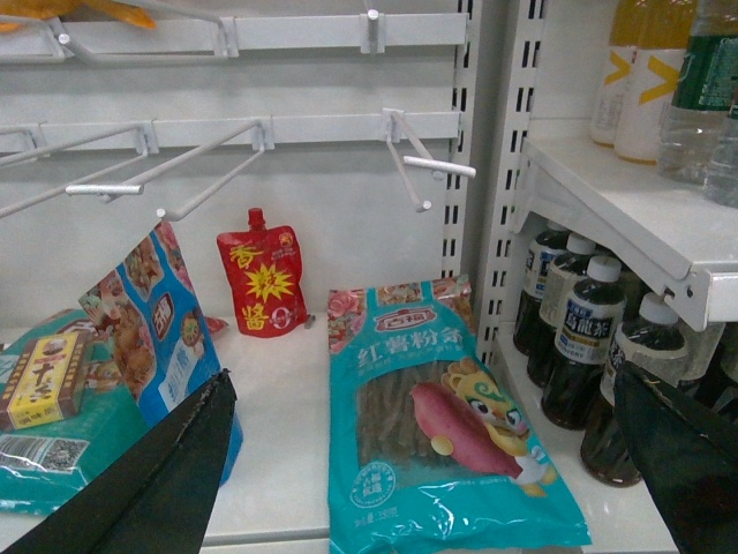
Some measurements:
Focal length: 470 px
Input: distance camera the point at (647, 169)
[A] 8 centimetres
[B] 45 centimetres
[C] 14 centimetres
[D] 25 centimetres
Output: [B]
Input: distance camera the point at (157, 113)
[A] 53 centimetres
[B] 112 centimetres
[C] 77 centimetres
Output: [A]
Input: distance camera the point at (550, 152)
[A] 28 centimetres
[B] 51 centimetres
Output: [B]
Input: distance camera the point at (572, 225)
[A] 45 centimetres
[B] 91 centimetres
Output: [A]
Input: distance camera the point at (105, 70)
[A] 50 centimetres
[B] 28 centimetres
Output: [A]
Input: distance camera the point at (570, 89)
[A] 28 centimetres
[B] 112 centimetres
[C] 225 centimetres
[D] 56 centimetres
Output: [D]
Input: If you measured straight from the point at (105, 70) to the point at (570, 89) with a ruler, what would you get?
[A] 53 centimetres
[B] 95 centimetres
Output: [A]
